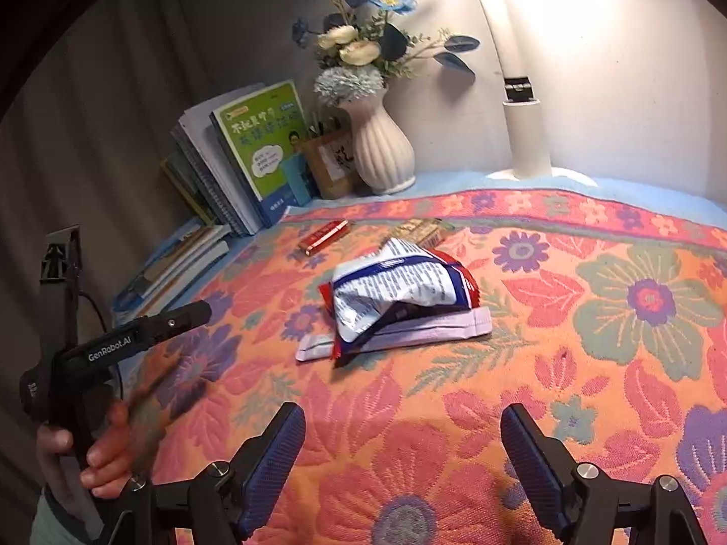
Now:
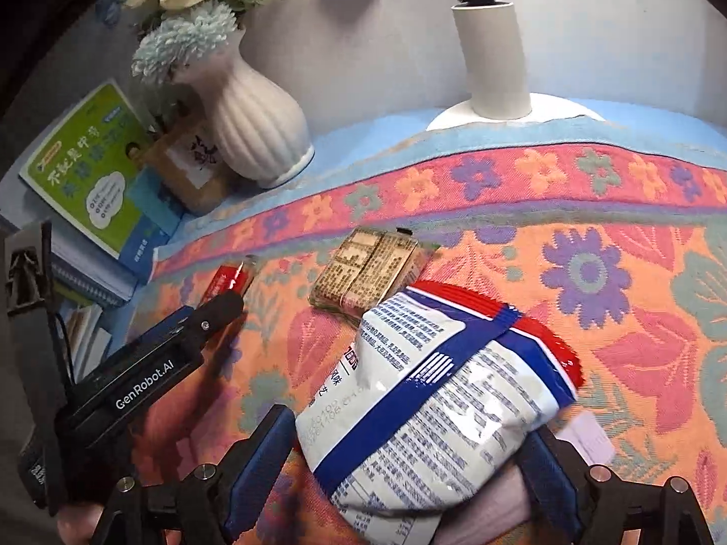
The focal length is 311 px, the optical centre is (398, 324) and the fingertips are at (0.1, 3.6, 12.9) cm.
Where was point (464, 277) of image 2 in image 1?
[455, 244]
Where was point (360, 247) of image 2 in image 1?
[412, 223]
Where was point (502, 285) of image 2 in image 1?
[470, 249]
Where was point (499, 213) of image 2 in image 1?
[486, 220]
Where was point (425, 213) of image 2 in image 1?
[451, 216]
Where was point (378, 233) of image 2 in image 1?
[424, 219]
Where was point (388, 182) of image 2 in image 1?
[439, 200]
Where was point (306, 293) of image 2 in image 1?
[375, 240]
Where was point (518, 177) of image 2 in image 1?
[504, 204]
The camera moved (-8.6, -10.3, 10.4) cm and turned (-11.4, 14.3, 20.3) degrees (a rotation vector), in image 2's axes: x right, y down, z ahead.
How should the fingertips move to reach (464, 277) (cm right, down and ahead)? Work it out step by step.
Same point in image 1: (455, 244)
Lens distortion: small
With the camera's turn undone = (455, 244) rotated by (11.4, -14.3, -20.3) degrees = (334, 173)
Shift in x = 334 − 464 = -130 px
Pixels from centre = 334 − 398 = -64 px
Depth = (focal length × move right − pixels from centre × move ahead) / shift = (311 × (-8.6) − (-64) × 10.4) / (-130) = (-2674.6 − (-665.6)) / (-130) = -2009 / (-130) = 15.5 cm
Right of the camera = (x − centre x) × depth / focal length = (464 − 398) × 15.5 / 311 = 3.3 cm
Down from the camera = (y − centre y) × depth / focal length = (277 − 324) × 15.5 / 311 = -2.3 cm
From the fingertips = (right, down, depth) − fingertips = (3.3, -2.3, 15.5) − (0.1, 3.6, 12.9) = (3.2, -5.9, 2.6) cm
If I closed now, would that point be between the fingertips? no
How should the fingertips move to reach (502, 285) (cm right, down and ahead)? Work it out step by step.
Same point in image 1: (470, 249)
Lens distortion: small
With the camera's turn undone = (470, 249) rotated by (11.4, -14.3, -20.3) degrees = (351, 174)
Shift in x = 351 − 502 = -151 px
Pixels from centre = 351 − 398 = -47 px
Depth = (focal length × move right − pixels from centre × move ahead) / shift = (311 × (-8.6) − (-47) × 10.4) / (-151) = (-2674.6 − (-488.8)) / (-151) = -2185.8 / (-151) = 14.5 cm
Right of the camera ≈ 5.0 cm
Down from the camera ≈ -1.9 cm
From the fingertips = (right, down, depth) − fingertips = (5.0, -1.9, 14.5) − (0.1, 3.6, 12.9) = (4.9, -5.5, 1.6) cm
If I closed now, would that point be between the fingertips? no
